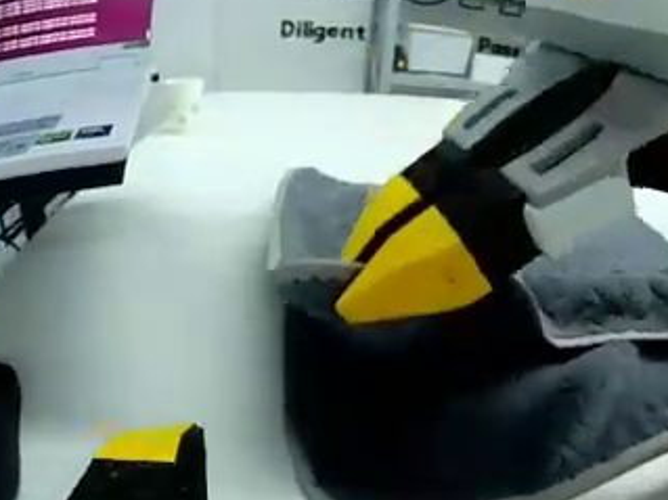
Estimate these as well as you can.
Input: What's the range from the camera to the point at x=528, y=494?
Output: 5.8 inches
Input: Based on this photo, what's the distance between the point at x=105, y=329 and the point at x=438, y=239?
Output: 8.6 inches
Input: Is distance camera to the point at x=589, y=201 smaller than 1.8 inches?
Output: no
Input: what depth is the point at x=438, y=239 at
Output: 5.2 inches
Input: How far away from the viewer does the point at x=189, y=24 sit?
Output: 88.4 inches
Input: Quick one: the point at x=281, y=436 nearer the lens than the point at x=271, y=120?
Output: yes
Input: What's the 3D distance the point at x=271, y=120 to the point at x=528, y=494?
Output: 29.1 inches
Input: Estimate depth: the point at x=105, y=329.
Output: 9.8 inches
